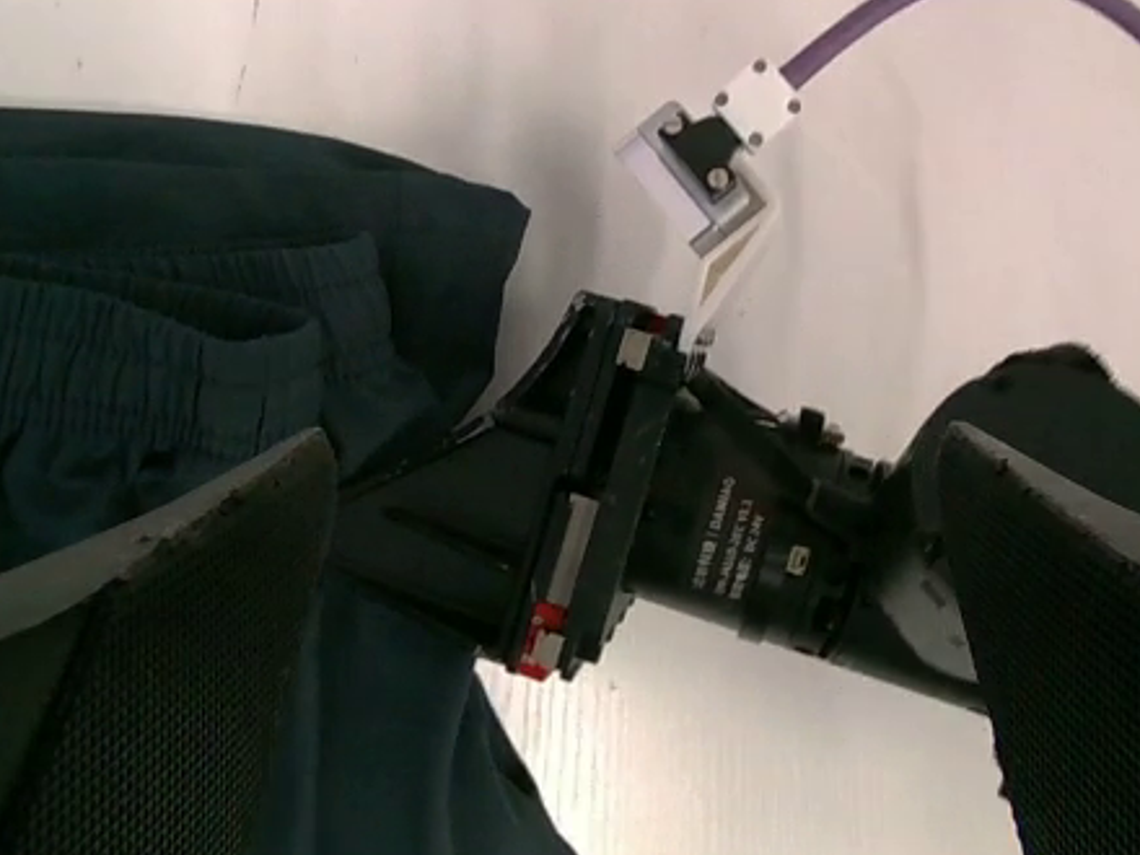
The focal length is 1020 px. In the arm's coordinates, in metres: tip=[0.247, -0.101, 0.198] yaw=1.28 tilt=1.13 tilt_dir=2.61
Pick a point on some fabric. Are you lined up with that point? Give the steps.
Fabric: pixel (73, 312)
Going straight down, the gripper lands at: (405, 476)
Gap right in the image ~ -0.084 m
Gap up in the image ~ 0.045 m
Image right, in the arm's axes = (cos(yaw), sin(yaw)) = (cos(1.28), sin(1.28)) = (0.287, 0.958)
Image up, in the arm's axes = (-sin(yaw), cos(yaw)) = (-0.958, 0.287)
Move = gap right * image right + gap up * image up = -0.084 * (0.287, 0.958) + 0.045 * (-0.958, 0.287) = (-0.067, -0.068) m
New position = tip + move = (0.247, -0.101) + (-0.067, -0.068) = (0.180, -0.169) m
Length of the move = sqrt((-0.067)**2 + (-0.068)**2) = 0.095 m
Lined up (within 0.02 m)? 0.095 >= 0.02, so no
